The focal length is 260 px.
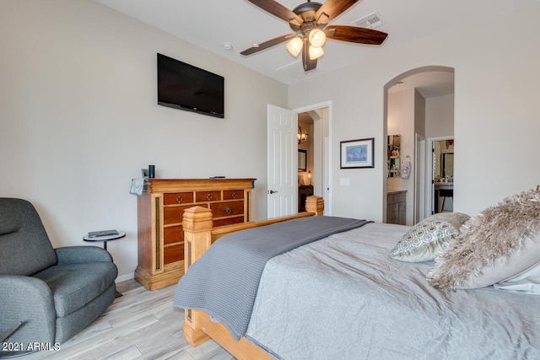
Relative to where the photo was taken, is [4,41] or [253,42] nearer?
[4,41]

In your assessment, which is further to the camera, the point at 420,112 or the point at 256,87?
the point at 420,112

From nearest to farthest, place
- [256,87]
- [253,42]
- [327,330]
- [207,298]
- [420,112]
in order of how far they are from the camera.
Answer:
[327,330] < [207,298] < [253,42] < [256,87] < [420,112]

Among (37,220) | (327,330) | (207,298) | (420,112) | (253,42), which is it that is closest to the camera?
(327,330)

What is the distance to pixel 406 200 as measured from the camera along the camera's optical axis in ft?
16.6

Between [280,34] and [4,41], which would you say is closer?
[4,41]

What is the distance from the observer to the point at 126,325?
196 cm

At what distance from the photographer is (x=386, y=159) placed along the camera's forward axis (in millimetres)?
3646

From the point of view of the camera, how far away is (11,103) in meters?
2.13

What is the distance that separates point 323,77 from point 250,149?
1.70 metres

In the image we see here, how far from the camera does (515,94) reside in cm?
265

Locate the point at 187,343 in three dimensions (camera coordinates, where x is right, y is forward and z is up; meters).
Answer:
(-0.56, 1.74, -1.12)

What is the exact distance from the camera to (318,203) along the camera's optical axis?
2.62 m

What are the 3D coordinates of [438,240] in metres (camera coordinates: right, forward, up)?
(0.80, 1.21, -0.29)

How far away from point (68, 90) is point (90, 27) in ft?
2.28

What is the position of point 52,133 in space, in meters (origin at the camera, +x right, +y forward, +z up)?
(-1.98, 2.33, 0.42)

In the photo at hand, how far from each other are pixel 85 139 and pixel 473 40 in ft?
14.1

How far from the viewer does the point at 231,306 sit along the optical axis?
1.30 meters

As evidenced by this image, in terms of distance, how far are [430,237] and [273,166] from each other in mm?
3050

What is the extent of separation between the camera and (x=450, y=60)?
303 cm

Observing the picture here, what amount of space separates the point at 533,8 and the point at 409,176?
2.96m

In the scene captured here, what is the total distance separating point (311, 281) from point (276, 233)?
2.05 feet

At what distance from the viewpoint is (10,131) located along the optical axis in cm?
213
